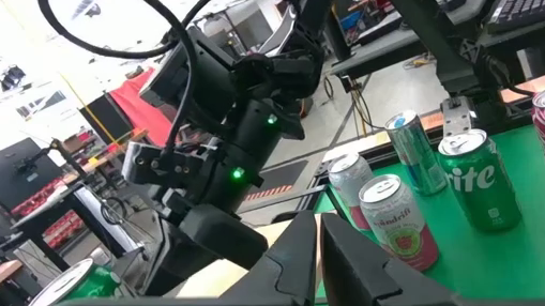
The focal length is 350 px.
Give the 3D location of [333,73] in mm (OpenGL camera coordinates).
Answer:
(203, 262, -1148)

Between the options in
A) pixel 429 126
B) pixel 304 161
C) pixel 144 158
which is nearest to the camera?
pixel 144 158

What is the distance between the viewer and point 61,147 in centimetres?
309.1

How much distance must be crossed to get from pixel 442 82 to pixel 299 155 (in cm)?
299.9

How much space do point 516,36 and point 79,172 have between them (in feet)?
10.594

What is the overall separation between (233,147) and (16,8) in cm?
537.0

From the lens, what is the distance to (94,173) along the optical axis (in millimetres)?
3521

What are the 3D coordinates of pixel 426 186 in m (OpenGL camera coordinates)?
(0.248, -0.054, -0.546)

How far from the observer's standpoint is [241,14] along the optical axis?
528.6 cm

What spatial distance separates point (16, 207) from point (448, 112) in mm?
2965

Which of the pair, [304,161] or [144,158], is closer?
[144,158]

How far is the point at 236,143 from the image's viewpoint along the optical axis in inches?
12.36

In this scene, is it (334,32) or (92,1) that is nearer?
(334,32)

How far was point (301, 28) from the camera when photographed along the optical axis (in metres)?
0.351

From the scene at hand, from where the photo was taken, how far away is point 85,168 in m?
3.210

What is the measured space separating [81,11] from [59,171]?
289.2 cm

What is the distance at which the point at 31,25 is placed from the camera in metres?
4.702

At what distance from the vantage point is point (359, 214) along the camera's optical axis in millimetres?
547

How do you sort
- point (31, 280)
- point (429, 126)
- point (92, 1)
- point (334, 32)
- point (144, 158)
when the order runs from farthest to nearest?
point (92, 1) > point (31, 280) > point (334, 32) > point (429, 126) > point (144, 158)

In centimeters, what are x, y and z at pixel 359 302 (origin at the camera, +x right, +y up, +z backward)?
(1.7, -2.9, -6.4)

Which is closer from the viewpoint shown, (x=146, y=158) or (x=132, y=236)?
(x=146, y=158)

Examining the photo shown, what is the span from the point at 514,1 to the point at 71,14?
5403 millimetres

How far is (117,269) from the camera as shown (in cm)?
310.2
